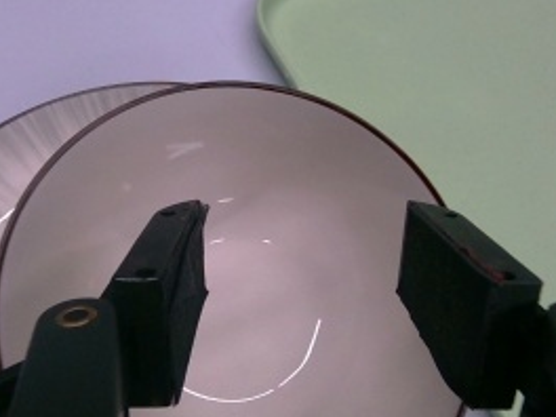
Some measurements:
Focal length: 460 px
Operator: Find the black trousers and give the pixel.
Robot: Not visible.
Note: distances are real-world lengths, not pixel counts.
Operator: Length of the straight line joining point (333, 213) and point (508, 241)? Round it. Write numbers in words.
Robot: Eight centimetres.
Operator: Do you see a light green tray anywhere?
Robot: Yep.
